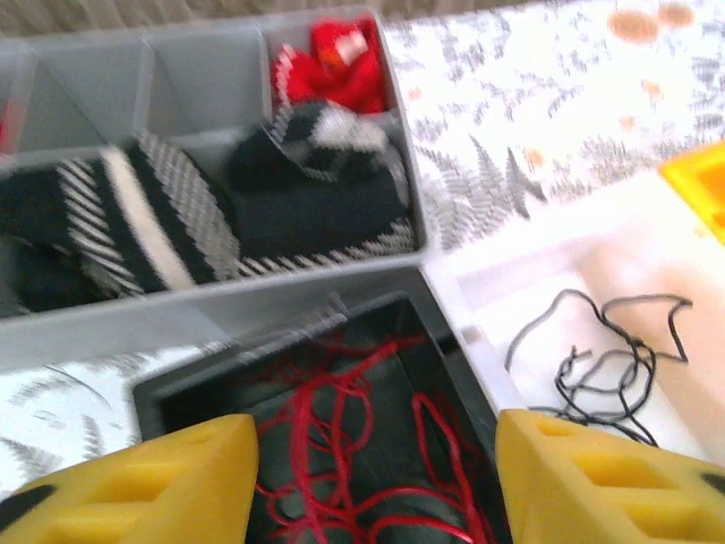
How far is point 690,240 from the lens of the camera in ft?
0.600

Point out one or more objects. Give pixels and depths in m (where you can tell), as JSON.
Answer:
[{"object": "black cables", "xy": [600, 363]}, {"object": "red cables", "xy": [341, 459]}, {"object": "yellow bin", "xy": [697, 183], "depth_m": 0.197}]

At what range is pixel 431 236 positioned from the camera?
0.606 ft

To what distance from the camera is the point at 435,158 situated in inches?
11.78

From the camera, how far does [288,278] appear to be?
0.581 ft

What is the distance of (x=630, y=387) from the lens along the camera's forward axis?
0.226 m

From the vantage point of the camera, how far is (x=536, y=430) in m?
0.079

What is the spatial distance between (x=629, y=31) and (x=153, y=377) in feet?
1.369

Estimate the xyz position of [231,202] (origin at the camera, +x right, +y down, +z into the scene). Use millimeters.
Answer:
(-58, -31, 191)

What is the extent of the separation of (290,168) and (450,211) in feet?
0.395

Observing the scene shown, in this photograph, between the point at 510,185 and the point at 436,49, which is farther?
the point at 436,49

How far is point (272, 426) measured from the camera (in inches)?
8.88

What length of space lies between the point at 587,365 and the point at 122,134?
1.016ft

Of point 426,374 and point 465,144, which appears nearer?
point 426,374

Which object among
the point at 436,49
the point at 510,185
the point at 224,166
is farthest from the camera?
the point at 436,49

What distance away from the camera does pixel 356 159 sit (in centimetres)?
20.4

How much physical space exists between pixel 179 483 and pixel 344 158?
16.2 centimetres

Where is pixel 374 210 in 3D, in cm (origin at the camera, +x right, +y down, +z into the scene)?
(0.3, -2.6, 18.8)
